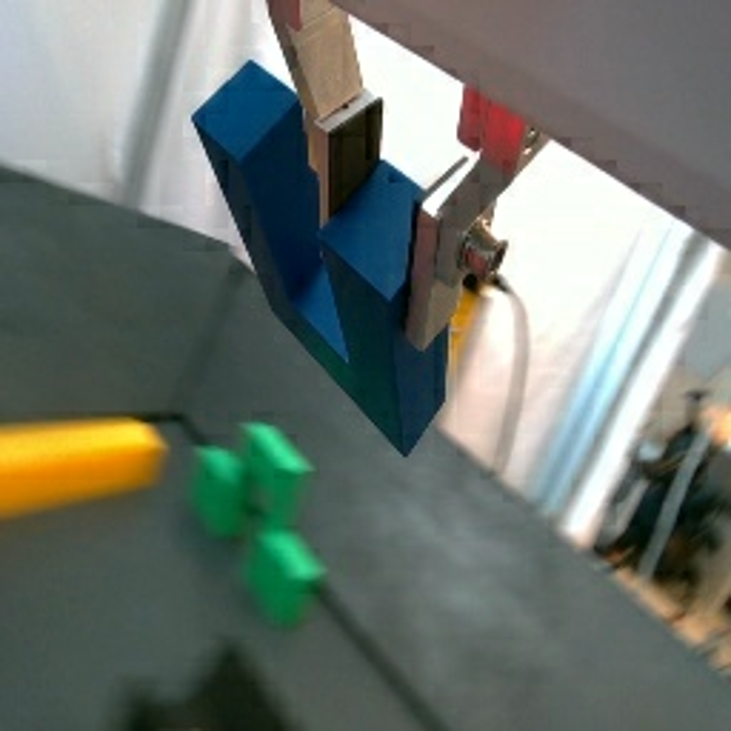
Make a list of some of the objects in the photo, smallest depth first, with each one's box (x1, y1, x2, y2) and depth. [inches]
1. yellow block: [0, 420, 166, 517]; 14.7 in
2. green plastic block: [243, 531, 326, 625]; 16.2 in
3. green plastic block: [240, 423, 314, 528]; 16.5 in
4. green plastic block: [191, 448, 248, 537]; 18.3 in

